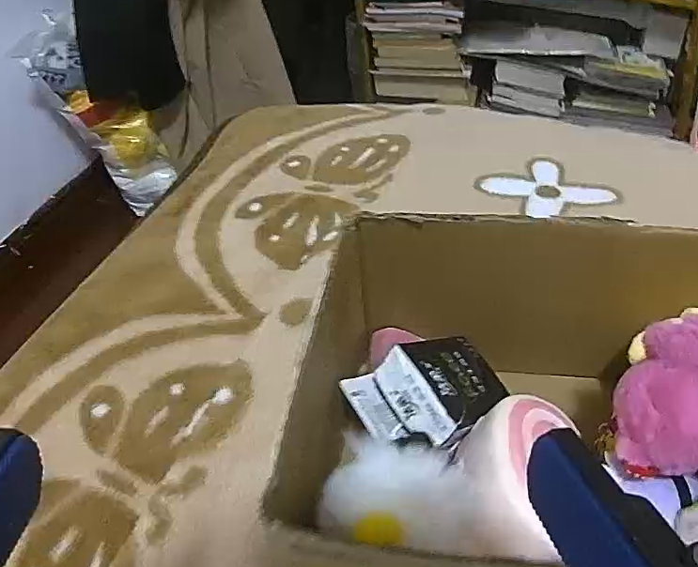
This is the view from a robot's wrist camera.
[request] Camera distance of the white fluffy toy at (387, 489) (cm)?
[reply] Roughly 18.7 cm
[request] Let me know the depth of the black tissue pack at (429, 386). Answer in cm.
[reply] Roughly 23.9 cm
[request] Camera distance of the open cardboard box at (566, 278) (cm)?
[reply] Roughly 25.9 cm
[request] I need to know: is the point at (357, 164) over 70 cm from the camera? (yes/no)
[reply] No
